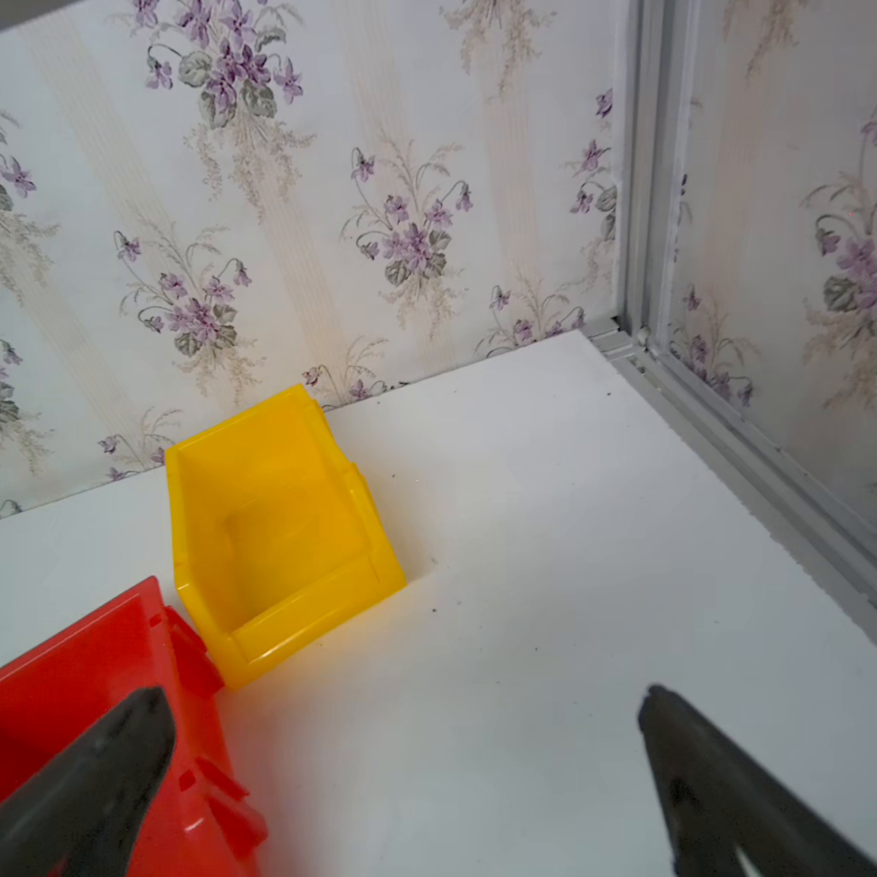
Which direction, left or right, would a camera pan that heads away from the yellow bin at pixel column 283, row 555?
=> Right.
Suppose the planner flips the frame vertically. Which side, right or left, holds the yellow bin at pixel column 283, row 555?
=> Left.
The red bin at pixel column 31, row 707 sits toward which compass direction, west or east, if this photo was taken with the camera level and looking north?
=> West.
